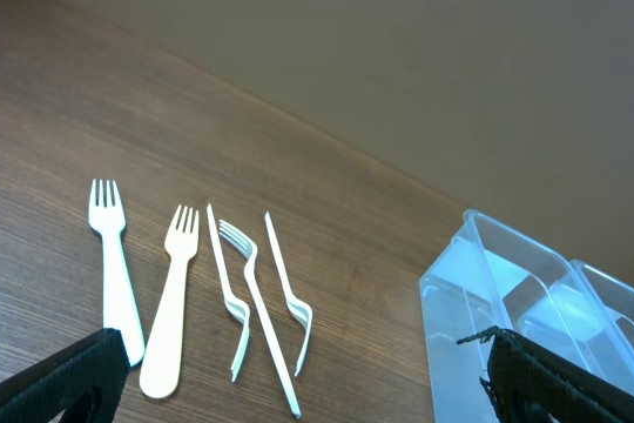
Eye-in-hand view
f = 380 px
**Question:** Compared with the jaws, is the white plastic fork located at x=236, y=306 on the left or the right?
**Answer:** left

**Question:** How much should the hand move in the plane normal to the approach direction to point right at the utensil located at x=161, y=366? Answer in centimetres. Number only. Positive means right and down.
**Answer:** (-9.1, 11.5)

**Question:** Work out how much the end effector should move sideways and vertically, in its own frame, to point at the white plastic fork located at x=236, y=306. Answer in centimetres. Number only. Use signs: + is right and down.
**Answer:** (-5.5, 11.8)

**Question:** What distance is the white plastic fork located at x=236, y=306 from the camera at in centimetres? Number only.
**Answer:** 28.8

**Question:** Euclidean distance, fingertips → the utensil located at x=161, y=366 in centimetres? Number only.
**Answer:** 17.6

